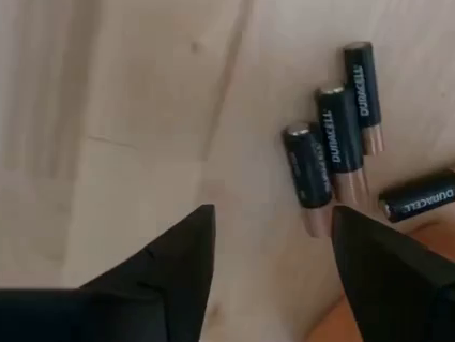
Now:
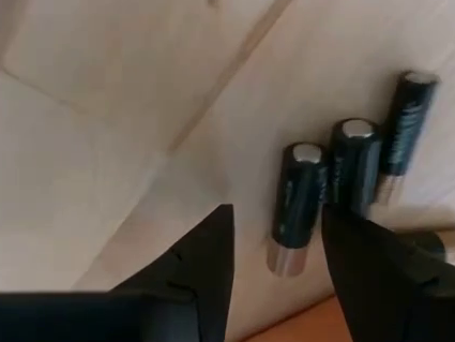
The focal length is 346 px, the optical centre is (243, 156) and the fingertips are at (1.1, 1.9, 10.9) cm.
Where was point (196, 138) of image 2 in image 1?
[218, 143]
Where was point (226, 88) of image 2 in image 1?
[225, 100]
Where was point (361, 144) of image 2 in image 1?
[337, 100]
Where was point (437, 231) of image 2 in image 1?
[451, 166]
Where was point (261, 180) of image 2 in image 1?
[276, 161]
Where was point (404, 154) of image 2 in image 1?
[369, 106]
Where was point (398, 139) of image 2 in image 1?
[360, 95]
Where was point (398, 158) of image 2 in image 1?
[367, 110]
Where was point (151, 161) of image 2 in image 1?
[193, 169]
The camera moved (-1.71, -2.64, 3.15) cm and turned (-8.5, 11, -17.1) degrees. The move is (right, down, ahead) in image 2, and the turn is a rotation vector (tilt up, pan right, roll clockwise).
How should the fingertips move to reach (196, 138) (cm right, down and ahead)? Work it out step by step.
In image 1: (218, 143)
Lens distortion: small
Corrected for the turn = (218, 143) rotated by (8.5, -11, 17.1) degrees = (162, 73)
Shift in y = 73 - 138 = -65 px
Pixels from centre = 73 - 156 = -83 px
Depth = (focal length * move down - pixels from centre * move ahead) / shift = (346 * (-2.64) - (-83) * 3.15) / (-65) = (-913.44 - (-261.45)) / (-65) = -651.99 / (-65) = 10.0 cm
Right of the camera = (x - centre x) * depth / focal length = (196 - 243) * 10.0 / 346 = -1.4 cm
Down from the camera = (y - centre y) * depth / focal length = (138 - 156) * 10.0 / 346 = -0.5 cm
From the fingertips = (right, down, depth) - fingertips = (-1.4, -0.5, 10.0) - (1.1, 1.9, 10.9) = (-2.5, -2.4, -0.9) cm
Between the fingers? no
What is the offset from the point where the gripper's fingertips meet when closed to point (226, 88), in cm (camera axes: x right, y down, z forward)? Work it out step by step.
In image 1: (225, 100)
Lens distortion: small
Corrected for the turn = (225, 100) rotated by (8.5, -11, 17.1) degrees = (182, 31)
Shift in y = 31 - 88 = -57 px
Pixels from centre = 31 - 156 = -125 px
Depth = (focal length * move down - pixels from centre * move ahead) / shift = (346 * (-2.64) - (-125) * 3.15) / (-57) = (-913.44 - (-393.75)) / (-57) = -519.69 / (-57) = 9.1 cm
Right of the camera = (x - centre x) * depth / focal length = (226 - 243) * 9.1 / 346 = -0.4 cm
Down from the camera = (y - centre y) * depth / focal length = (88 - 156) * 9.1 / 346 = -1.8 cm
From the fingertips = (right, down, depth) - fingertips = (-0.4, -1.8, 9.1) - (1.1, 1.9, 10.9) = (-1.5, -3.7, -1.8) cm
Between the fingers? no
